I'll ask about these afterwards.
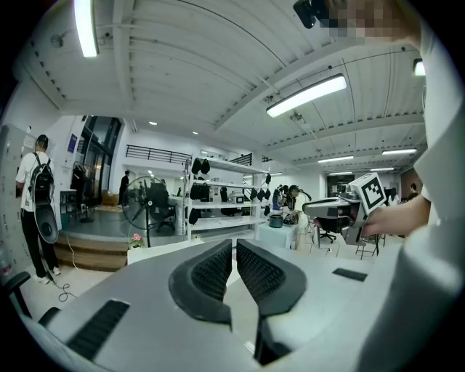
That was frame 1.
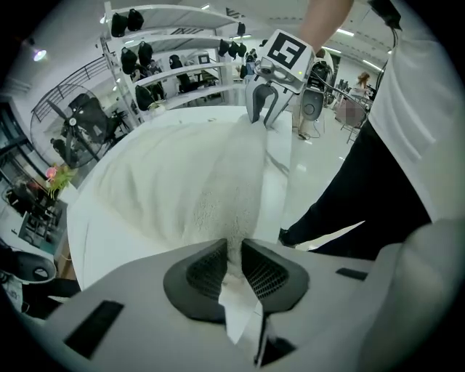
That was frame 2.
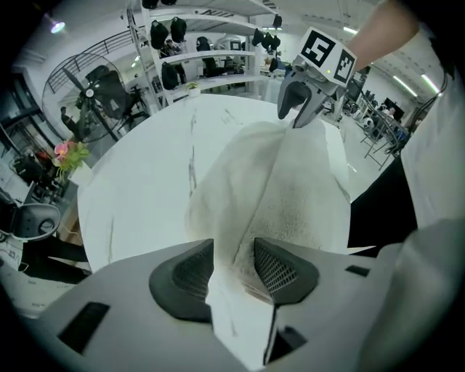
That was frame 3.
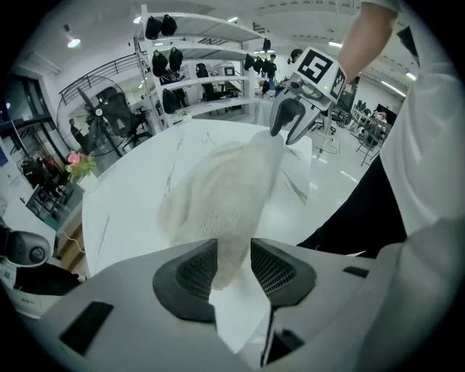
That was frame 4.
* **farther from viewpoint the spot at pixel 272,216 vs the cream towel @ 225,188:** the cream towel @ 225,188
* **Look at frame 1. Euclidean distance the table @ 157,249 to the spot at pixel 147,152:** 21.3 feet
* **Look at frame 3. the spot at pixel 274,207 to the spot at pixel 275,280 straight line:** 0.3 feet
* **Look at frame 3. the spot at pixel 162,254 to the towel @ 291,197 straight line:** 0.5 feet
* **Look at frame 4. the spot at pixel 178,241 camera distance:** 0.5 feet
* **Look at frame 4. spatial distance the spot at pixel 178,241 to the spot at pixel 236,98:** 8.4 feet
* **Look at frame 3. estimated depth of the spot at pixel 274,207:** 0.5 feet
